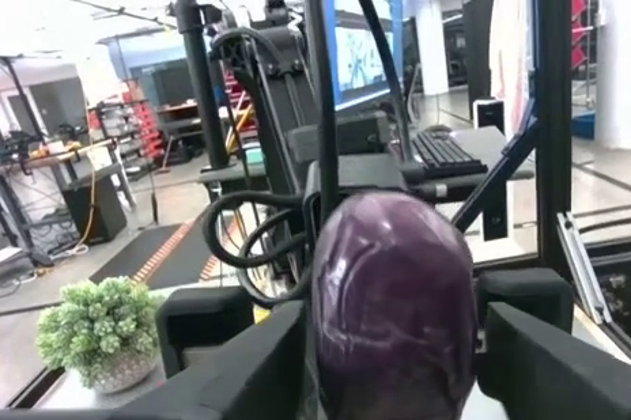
* **the glossy purple eggplant seen at [395, 311] range from camera:** 8 cm
* **TCP vertical move in camera frame for the glossy purple eggplant seen at [395, 311]:** Up
